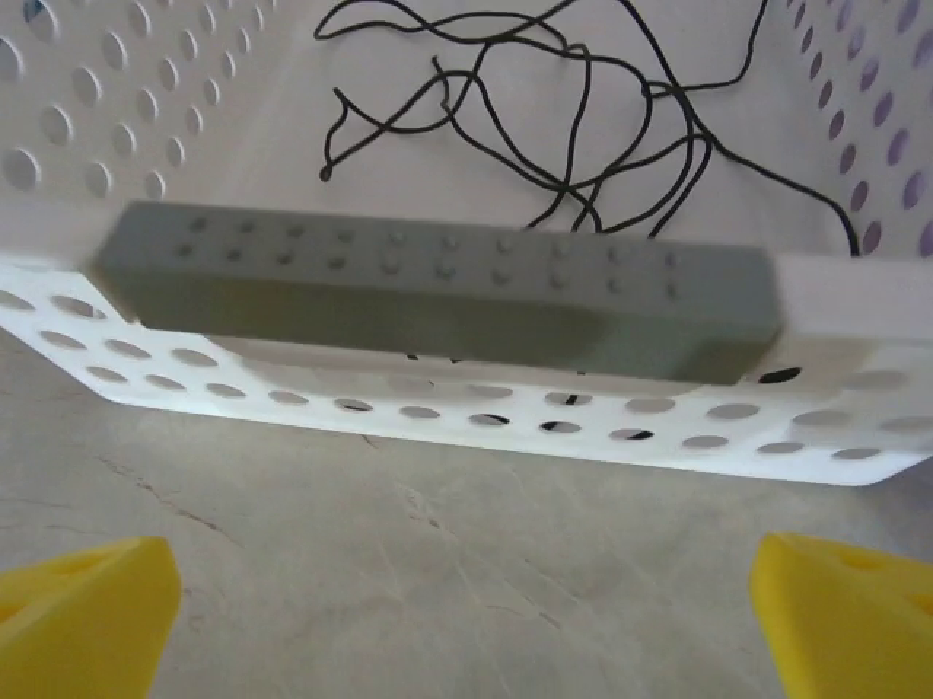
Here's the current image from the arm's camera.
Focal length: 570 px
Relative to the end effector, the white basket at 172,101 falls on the left.
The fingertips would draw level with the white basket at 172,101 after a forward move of 11.7 centimeters.
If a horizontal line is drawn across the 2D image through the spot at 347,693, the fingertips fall above it.
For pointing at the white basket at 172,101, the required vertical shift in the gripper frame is up.
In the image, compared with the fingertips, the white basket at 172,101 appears higher.
